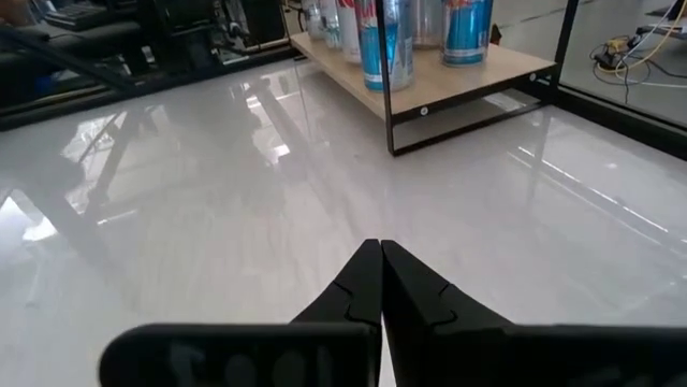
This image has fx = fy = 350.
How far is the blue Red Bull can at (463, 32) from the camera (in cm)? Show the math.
True size ≈ 5.1 cm
Opposite edges: (442, 32), (489, 34)
Size in the image = sqrt((489 - 442)^2 + (34 - 32)^2) = 47 px
Distance from the camera = focal length * true size / size in the image = 350 * 5.1 / 47 = 38.0 cm
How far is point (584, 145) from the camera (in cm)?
30.7
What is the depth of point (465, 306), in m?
0.065
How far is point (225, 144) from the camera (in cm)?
39.7
